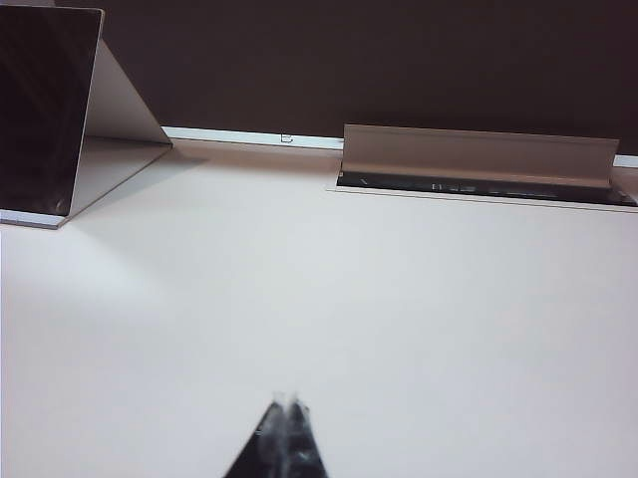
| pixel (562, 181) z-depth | 59.3cm |
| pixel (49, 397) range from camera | 28.5cm |
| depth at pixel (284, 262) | 42.2cm |
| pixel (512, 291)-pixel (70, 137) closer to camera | pixel (512, 291) |
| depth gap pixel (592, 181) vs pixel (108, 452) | 33.9cm |
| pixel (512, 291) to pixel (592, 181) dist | 30.0cm |
